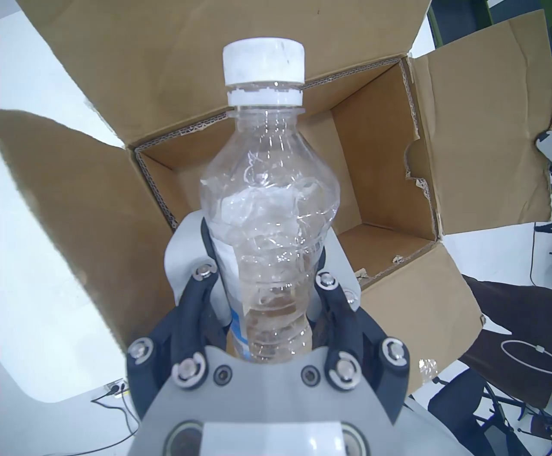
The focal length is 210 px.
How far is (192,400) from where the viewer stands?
51 mm

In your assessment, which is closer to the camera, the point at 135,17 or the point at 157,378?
the point at 157,378

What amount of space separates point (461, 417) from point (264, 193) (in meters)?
1.808

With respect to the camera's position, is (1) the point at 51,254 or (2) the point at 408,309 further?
(1) the point at 51,254

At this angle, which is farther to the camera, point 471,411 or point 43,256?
point 471,411

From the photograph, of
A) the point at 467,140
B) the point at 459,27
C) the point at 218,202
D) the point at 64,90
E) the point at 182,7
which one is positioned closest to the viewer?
the point at 218,202

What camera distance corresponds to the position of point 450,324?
9.22 inches

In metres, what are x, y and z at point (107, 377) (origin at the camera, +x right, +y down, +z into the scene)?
(-0.290, 0.266, 0.344)

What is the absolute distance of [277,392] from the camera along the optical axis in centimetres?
5.3

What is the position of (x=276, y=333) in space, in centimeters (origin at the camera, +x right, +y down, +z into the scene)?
(0.4, 5.7, 11.3)

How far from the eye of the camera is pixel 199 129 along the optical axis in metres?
0.184

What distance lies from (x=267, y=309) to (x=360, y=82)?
28.8 cm

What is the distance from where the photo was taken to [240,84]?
0.250 ft

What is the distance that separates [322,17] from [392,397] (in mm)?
231

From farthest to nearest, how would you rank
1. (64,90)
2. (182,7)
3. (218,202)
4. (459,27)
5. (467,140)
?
(459,27)
(64,90)
(467,140)
(182,7)
(218,202)

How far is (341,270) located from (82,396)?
4.700 ft

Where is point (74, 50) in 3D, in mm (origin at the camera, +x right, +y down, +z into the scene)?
(-107, -98, 99)

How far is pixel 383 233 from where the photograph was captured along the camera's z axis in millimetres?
341

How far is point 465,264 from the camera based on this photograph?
4.658ft

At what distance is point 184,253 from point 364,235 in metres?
0.334

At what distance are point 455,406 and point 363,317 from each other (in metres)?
1.659

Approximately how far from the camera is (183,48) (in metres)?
0.125

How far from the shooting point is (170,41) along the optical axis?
0.388ft
